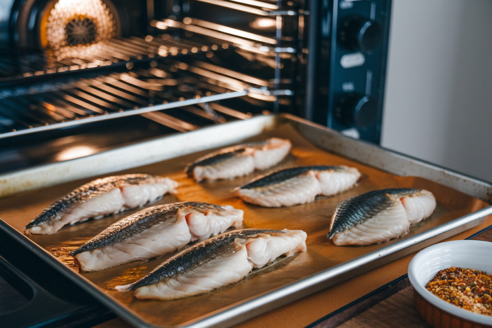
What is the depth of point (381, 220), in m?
0.98
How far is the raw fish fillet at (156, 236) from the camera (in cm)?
95.2
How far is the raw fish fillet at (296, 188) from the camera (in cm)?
105.6
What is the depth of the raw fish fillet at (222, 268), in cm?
89.6
